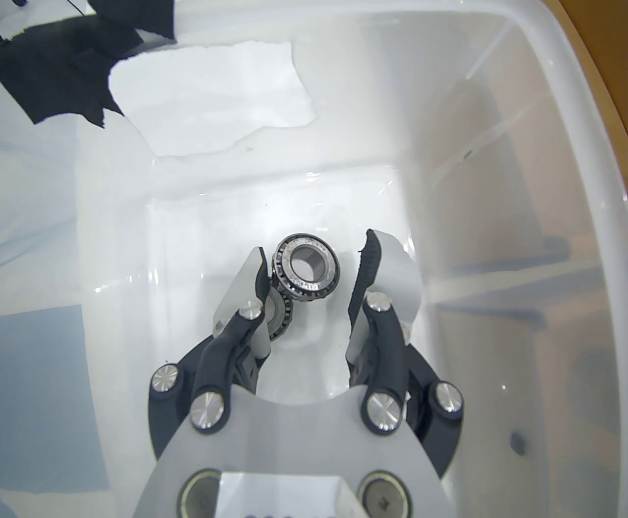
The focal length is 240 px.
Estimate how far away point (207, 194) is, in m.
0.153
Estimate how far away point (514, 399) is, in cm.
8.8
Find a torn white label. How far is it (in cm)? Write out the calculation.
Location: (211, 97)
Edge pixels: (121, 110), (302, 85)
Span in the image = √((302 − 121)² + (110 − 85)²) = 183 px
Physical span ≈ 6.9 cm
Depth = focal length × physical span ÷ span in the image = 240 × 6.9 ÷ 183 = 9.0 cm
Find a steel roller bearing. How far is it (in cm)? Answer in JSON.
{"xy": [304, 268], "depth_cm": 13.4}
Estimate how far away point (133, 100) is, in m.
0.082
